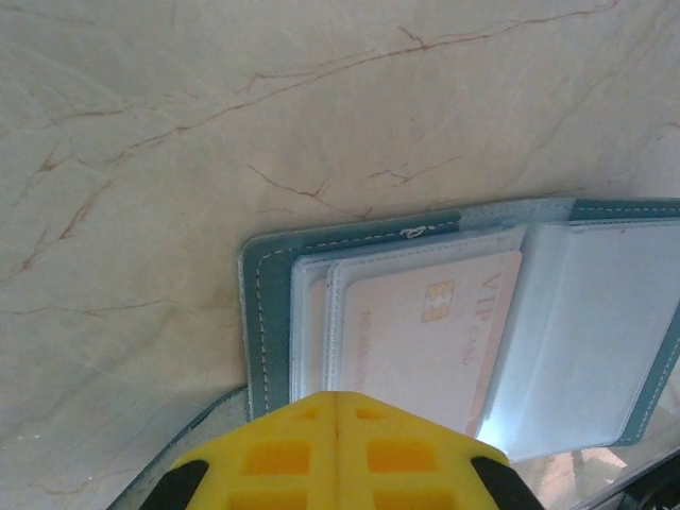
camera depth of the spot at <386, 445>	71 millimeters
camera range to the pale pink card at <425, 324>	110 millimeters
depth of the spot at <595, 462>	248 millimeters
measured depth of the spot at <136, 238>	80 millimeters
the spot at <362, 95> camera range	88 millimeters
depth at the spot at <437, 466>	63 millimeters
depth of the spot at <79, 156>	70 millimeters
